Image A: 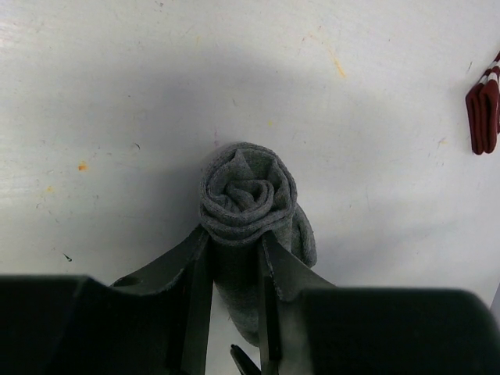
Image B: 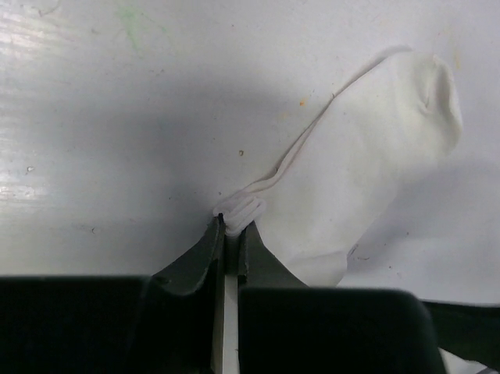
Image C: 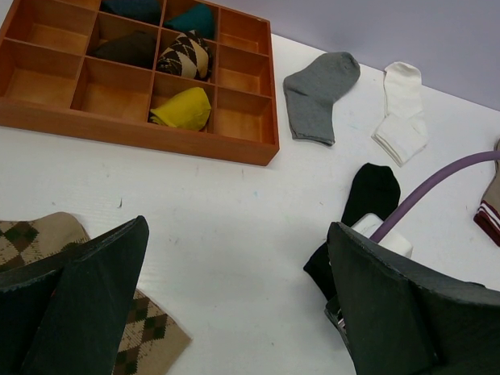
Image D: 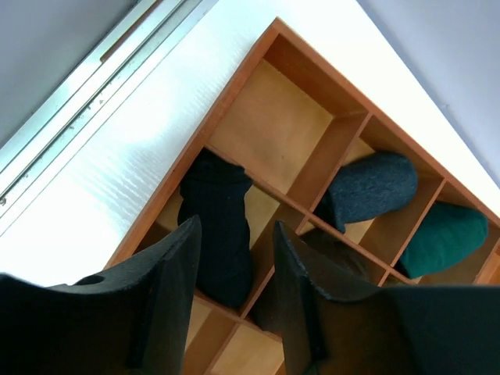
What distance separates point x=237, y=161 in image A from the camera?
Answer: About 14 centimetres
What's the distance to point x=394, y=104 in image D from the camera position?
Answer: About 27 centimetres
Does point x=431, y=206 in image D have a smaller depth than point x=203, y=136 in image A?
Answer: No
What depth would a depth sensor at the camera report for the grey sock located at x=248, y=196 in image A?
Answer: About 13 centimetres
